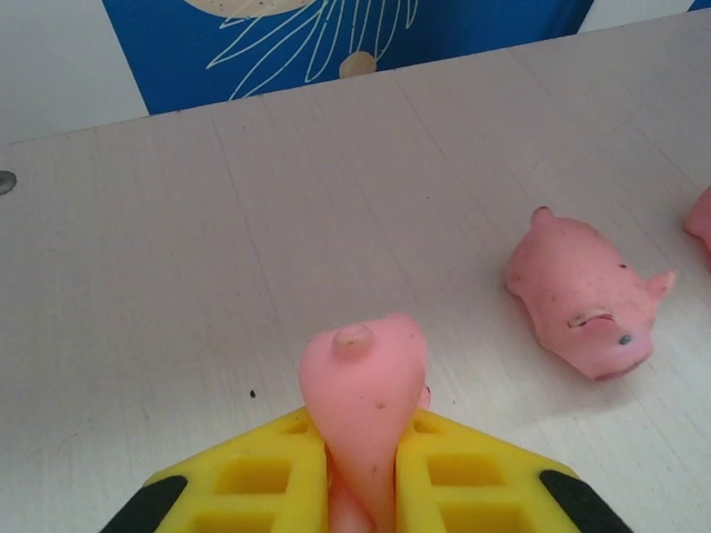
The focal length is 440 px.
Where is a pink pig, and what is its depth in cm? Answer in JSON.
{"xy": [591, 308], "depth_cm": 11.0}
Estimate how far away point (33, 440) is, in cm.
10.8
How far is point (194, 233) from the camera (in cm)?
14.3
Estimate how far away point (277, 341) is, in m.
0.126
